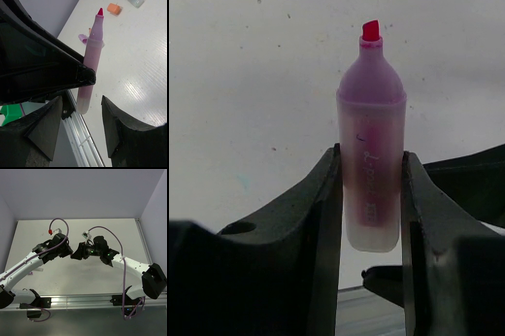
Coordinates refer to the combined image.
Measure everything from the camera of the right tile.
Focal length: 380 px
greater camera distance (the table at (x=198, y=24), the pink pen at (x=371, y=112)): the table
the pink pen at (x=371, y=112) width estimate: 0.022 meters
